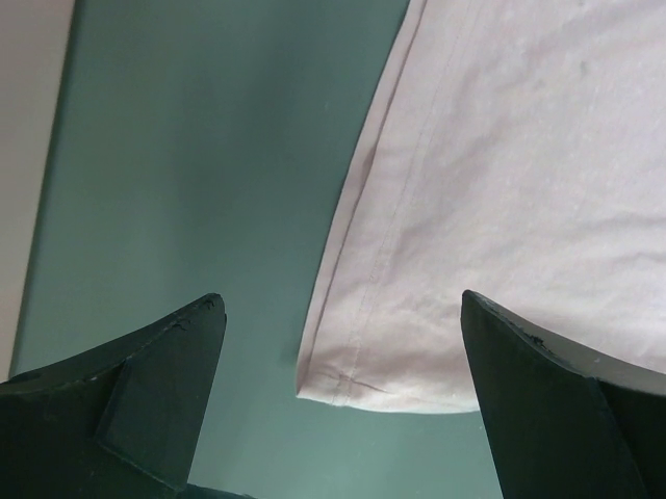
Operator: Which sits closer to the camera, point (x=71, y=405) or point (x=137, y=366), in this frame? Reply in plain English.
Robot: Weighing point (x=71, y=405) against point (x=137, y=366) for camera distance, the nearer is point (x=71, y=405).
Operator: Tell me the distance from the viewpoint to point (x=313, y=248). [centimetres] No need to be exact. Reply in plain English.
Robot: The depth of point (x=313, y=248) is 21cm.
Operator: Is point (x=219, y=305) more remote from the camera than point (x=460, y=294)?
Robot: no
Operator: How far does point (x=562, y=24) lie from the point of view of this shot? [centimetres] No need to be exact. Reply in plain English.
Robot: Along the camera's viewing axis, point (x=562, y=24) is 19cm out.
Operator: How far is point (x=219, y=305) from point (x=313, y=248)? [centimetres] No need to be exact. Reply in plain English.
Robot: The direct distance between point (x=219, y=305) and point (x=313, y=248) works out to 8cm.
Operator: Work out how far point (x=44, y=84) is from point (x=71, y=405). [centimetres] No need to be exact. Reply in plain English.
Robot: The actual distance between point (x=44, y=84) and point (x=71, y=405) is close to 16cm.
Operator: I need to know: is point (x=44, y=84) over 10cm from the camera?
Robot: yes
